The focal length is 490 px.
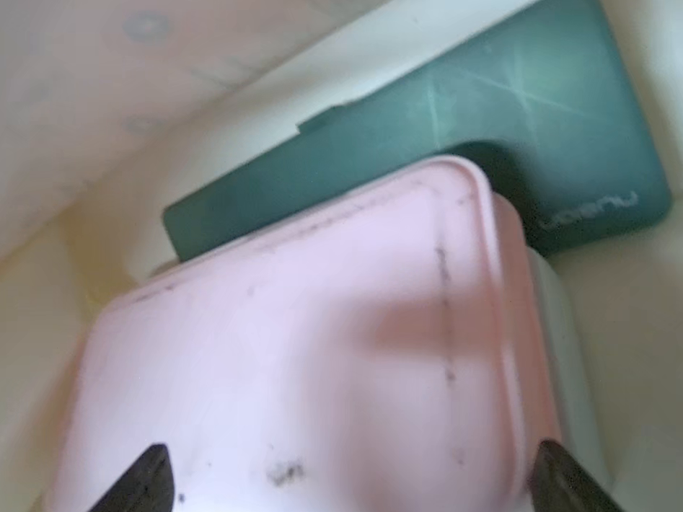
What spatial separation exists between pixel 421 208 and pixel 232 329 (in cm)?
7.2

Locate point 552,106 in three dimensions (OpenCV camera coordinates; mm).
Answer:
(65, -44, 145)

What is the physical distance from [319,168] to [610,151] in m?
0.098

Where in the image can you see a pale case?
[565,349]

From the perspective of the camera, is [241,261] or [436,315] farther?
[241,261]

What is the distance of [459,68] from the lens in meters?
0.156

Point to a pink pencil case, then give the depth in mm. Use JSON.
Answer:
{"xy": [298, 363], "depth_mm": 135}

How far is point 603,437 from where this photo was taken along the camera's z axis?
0.142 m

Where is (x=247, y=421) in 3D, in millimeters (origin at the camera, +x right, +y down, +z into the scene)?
(-26, 42, 142)

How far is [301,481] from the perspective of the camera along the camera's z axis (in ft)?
0.412

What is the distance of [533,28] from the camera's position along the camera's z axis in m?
0.145

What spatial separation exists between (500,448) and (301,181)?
11.8cm

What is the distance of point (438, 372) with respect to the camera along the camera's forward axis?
10.9 cm

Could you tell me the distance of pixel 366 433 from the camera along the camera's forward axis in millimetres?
117

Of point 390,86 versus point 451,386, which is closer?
point 451,386

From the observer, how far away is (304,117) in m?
0.187

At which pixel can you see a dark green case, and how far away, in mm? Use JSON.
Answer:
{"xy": [484, 117], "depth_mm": 154}

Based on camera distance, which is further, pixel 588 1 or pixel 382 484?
pixel 588 1

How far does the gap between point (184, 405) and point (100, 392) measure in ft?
0.185

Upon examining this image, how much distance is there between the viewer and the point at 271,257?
0.501 ft
